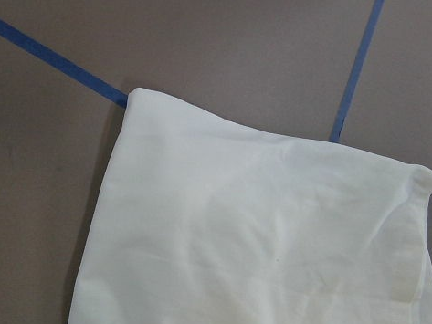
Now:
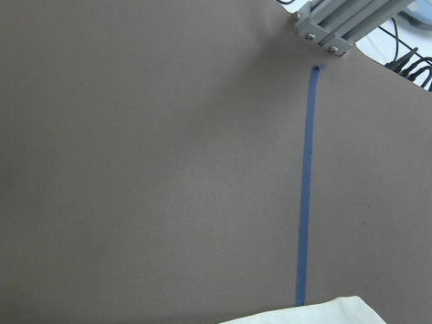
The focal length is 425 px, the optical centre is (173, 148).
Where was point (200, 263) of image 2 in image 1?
[260, 52]
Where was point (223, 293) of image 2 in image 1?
[275, 81]
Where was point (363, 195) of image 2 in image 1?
[425, 53]
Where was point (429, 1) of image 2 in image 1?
out of view
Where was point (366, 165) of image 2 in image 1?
out of view
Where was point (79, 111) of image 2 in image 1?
out of view
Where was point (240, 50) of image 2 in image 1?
out of view
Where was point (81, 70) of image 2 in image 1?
out of view
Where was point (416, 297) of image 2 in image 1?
out of view
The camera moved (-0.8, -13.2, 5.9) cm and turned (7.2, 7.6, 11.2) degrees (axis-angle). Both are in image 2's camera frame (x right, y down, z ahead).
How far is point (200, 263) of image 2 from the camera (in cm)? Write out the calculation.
In image 1: (260, 52)
Lens distortion: small
Without the rotation = (260, 52) rotated by (-7.2, -7.6, -11.2) degrees = (187, 99)
Disparity in y = 99 - 263 = -164 px
Pixels from centre = 99 - 148 = -49 px
Depth = (focal length × move down - pixels from centre × move ahead) / disparity = (425 × (-13.2) - (-49) × 5.9) / (-164) = (-5610 - (-289.1)) / (-164) = -5320.9 / (-164) = 32.4 cm
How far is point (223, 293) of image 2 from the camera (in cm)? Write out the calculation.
In image 1: (275, 81)
Lens distortion: small
Without the rotation = (275, 81) rotated by (-7.2, -7.6, -11.2) degrees = (207, 123)
Disparity in y = 123 - 293 = -170 px
Pixels from centre = 123 - 148 = -25 px
Depth = (focal length × move down - pixels from centre × move ahead) / disparity = (425 × (-13.2) - (-25) × 5.9) / (-170) = (-5610 - (-147.5)) / (-170) = -5462.5 / (-170) = 32.1 cm
